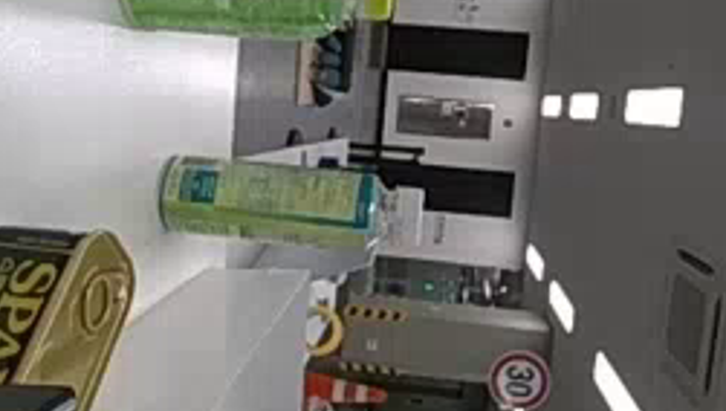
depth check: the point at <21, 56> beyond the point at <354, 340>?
No
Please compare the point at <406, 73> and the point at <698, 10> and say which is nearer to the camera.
The point at <698, 10>
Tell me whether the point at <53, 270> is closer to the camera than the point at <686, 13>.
Yes
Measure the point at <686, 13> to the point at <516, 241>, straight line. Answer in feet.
20.8 ft
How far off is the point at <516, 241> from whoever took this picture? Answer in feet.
34.4 ft
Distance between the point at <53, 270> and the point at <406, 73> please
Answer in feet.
34.1 ft
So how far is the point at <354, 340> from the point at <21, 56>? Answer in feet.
27.6 ft
